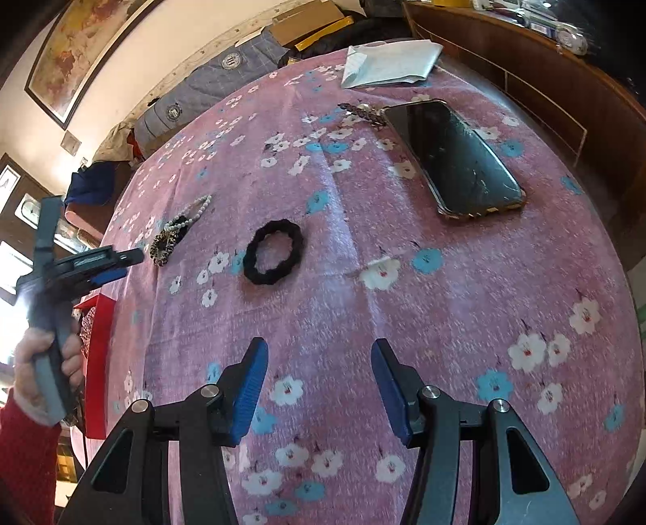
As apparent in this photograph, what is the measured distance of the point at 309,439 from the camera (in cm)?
13.1

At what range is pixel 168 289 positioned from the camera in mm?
245

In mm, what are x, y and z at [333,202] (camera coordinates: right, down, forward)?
(12, -62, 197)

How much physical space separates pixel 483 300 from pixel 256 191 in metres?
0.231

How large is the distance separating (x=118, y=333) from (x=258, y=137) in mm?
351

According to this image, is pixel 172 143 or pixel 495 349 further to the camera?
pixel 172 143

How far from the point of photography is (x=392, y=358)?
96 millimetres

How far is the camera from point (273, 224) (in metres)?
0.206

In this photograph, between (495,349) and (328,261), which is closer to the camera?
(495,349)

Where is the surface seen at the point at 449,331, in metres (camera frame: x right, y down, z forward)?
(0.076, 0.031, 0.127)

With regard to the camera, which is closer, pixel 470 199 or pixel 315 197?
pixel 470 199

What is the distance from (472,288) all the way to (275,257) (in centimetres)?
14.7

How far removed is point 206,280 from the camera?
223 mm

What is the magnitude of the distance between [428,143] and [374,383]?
0.628 ft

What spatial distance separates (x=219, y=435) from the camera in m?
0.060

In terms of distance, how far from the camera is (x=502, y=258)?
0.128m

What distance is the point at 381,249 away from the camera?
0.539ft

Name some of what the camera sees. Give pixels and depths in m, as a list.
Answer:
- separate black scrunchie [274, 257]: 0.198 m
- phone [455, 162]: 0.158 m
